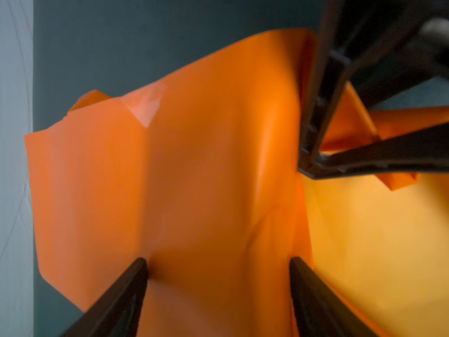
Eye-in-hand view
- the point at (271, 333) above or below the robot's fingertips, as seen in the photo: below
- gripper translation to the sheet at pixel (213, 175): 0.0 inches to the left; 2.0 inches up; 0.2 inches forward
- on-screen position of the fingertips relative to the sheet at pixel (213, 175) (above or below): below
